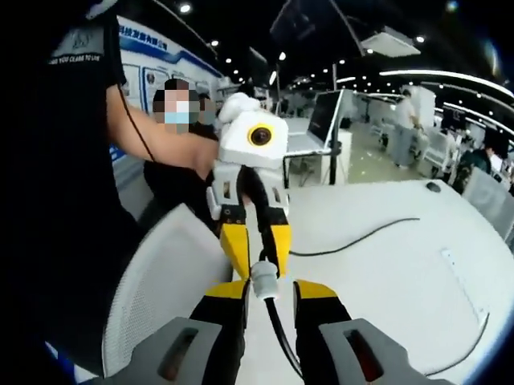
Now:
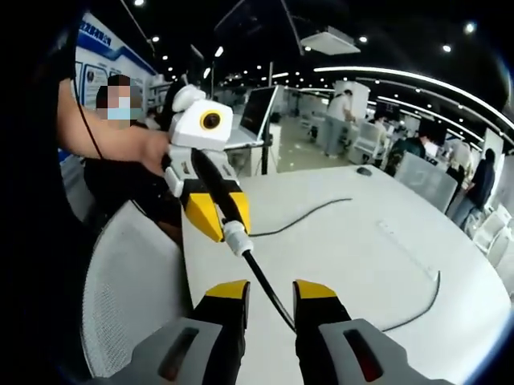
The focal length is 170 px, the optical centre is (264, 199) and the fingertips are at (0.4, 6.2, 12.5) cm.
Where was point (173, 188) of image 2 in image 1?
[211, 210]
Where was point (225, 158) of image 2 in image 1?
[278, 177]
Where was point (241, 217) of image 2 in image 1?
[277, 256]
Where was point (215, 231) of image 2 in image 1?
[242, 268]
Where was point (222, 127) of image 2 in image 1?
[273, 143]
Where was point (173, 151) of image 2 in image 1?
[218, 168]
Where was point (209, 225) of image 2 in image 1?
[237, 261]
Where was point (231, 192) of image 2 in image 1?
[274, 225]
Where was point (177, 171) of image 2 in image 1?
[217, 193]
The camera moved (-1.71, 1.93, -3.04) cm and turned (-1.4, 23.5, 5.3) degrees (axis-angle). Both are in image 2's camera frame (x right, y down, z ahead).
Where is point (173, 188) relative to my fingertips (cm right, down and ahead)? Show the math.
In image 1: (211, 210)
Lens distortion: too large to triangulate
Depth by eye ≈ 15.3 cm
Right of the camera ≈ -9.2 cm
Down from the camera ≈ -1.2 cm
Offset = (right, down, depth) - fingertips = (-9.2, -1.2, 15.3) - (0.4, 6.2, 12.5) = (-9.6, -7.4, 2.8) cm
Would closing now pinch that exact spot? no
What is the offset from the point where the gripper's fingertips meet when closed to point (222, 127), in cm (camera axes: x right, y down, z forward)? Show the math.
In image 1: (273, 143)
Lens distortion: too large to triangulate
Depth by eye ≈ 18.5 cm
Right of the camera ≈ -5.1 cm
Down from the camera ≈ -8.6 cm
Offset = (right, down, depth) - fingertips = (-5.1, -8.6, 18.5) - (0.4, 6.2, 12.5) = (-5.5, -14.8, 6.0) cm
Would closing now pinch that exact spot? no
